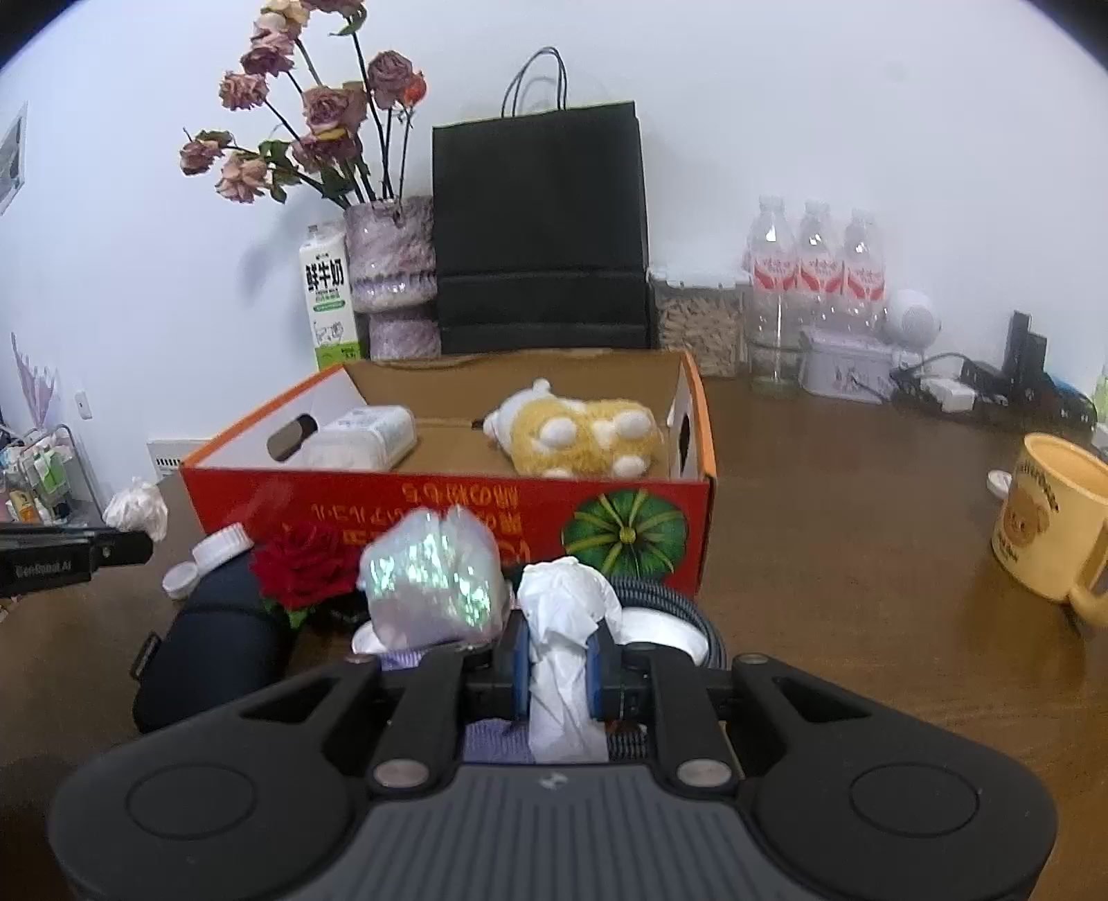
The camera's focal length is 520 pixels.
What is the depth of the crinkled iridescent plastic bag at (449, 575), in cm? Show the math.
Physical size ~ 5.6 cm
Edge pixels: (358, 583), (500, 571)
Size in the image = sqrt((500 - 358)**2 + (583 - 571)**2) = 143 px
Distance from the camera = focal length * physical size / size in the image = 520 * 5.6 / 143 = 20.4 cm
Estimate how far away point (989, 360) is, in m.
0.541
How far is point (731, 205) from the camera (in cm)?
55.5
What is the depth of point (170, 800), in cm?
3.9
